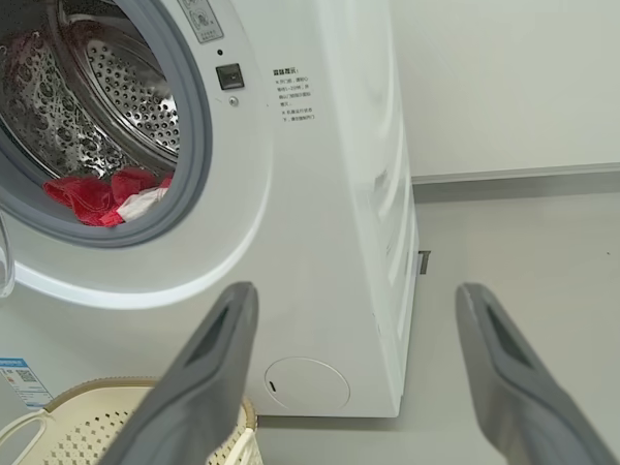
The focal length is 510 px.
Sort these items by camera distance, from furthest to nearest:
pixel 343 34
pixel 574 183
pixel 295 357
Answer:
pixel 574 183 > pixel 295 357 > pixel 343 34

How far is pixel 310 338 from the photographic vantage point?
0.546 m

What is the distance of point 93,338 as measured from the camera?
0.645 meters

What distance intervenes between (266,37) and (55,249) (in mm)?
359

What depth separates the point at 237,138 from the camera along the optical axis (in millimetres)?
456

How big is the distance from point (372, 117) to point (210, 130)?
0.167m

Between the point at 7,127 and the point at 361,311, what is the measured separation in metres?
0.438

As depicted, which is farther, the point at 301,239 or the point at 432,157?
the point at 432,157

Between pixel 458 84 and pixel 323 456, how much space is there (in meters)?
0.724

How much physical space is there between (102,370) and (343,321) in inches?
14.21

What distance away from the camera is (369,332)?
519 millimetres

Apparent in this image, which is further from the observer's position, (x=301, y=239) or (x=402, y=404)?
(x=402, y=404)

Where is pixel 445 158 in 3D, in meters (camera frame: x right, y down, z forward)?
(0.282, -0.152, 1.070)

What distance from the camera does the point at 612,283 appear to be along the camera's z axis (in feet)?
2.302

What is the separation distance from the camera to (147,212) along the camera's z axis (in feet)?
1.704

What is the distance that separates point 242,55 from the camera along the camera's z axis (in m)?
0.423

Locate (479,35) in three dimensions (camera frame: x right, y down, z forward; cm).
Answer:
(30.3, -34.9, 93.4)

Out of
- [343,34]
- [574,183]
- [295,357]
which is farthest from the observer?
[574,183]

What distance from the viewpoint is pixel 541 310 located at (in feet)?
2.314

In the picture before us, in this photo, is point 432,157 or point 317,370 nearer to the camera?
point 317,370

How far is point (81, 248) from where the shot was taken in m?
0.579

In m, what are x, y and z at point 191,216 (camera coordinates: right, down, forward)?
(-0.115, -0.014, 0.506)

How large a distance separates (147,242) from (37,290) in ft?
0.602
